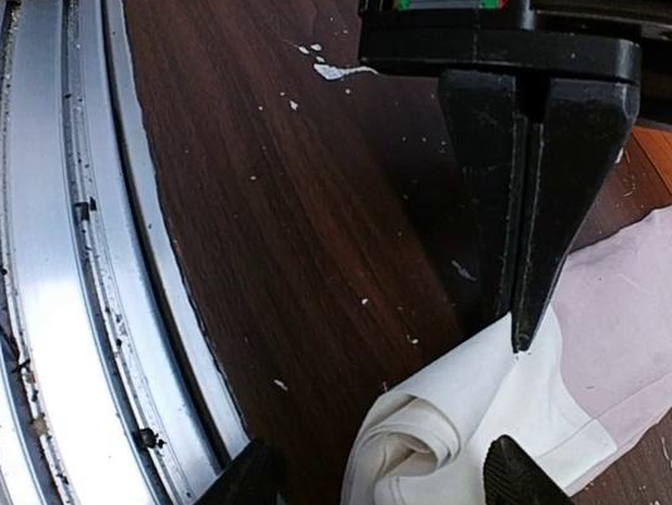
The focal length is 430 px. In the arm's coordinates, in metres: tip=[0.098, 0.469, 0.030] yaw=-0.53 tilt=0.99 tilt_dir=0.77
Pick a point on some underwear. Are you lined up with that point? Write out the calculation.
Underwear: at (628, 309)
Where the gripper would land if lowered straight down: (381, 461)
Offset right in the picture ≈ 0.131 m
Offset up in the picture ≈ 0.056 m
Picture right, in the arm's axes = (cos(yaw), sin(yaw)) = (cos(-0.53), sin(-0.53)) = (0.863, -0.506)
Picture up, in the arm's axes = (-sin(yaw), cos(yaw)) = (0.506, 0.863)
Move = offset right × picture right + offset up × picture up = 0.131 × (0.863, -0.506) + 0.056 × (0.506, 0.863) = (0.141, -0.018) m
Target = tip + move = (0.098, 0.469) + (0.141, -0.018) = (0.239, 0.451) m
Length of the move = √(0.141² + (-0.018)²) = 0.142 m
Lined up (within 0.02 m)? 0.142 ≥ 0.02, so no
